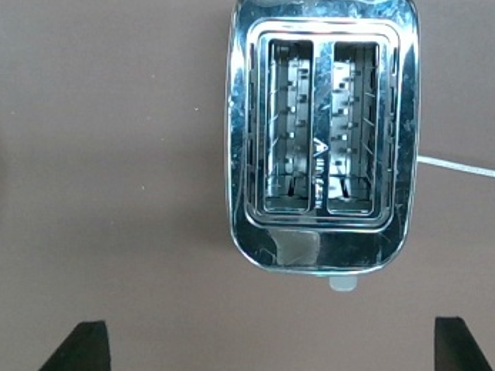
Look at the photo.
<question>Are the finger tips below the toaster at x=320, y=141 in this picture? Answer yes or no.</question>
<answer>Yes.</answer>
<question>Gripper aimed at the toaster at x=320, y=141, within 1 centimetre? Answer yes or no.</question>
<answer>No.</answer>
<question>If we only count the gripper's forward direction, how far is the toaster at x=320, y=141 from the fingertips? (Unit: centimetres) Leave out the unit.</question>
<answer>28.5</answer>
